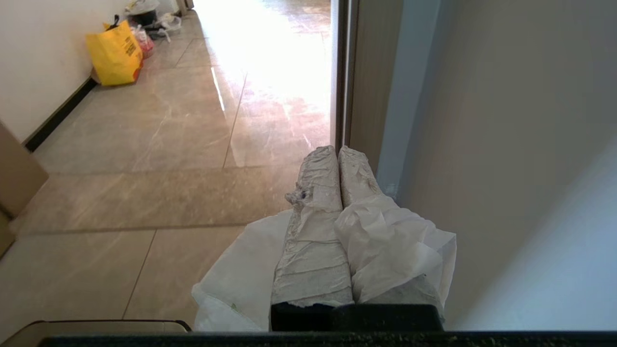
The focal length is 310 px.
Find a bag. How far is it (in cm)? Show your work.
Position in the image: (116, 56)
Opposite edges: (92, 61), (139, 46)
Size in the image = √((139 − 92)² + (61 − 46)²) = 49 px
True size ≈ 23.5 cm
Depth = focal length × true size ÷ size in the image = 310 × 23.5 ÷ 49 = 148.7 cm
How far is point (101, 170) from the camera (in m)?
1.117
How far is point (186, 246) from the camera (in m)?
0.879
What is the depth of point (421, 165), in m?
0.660
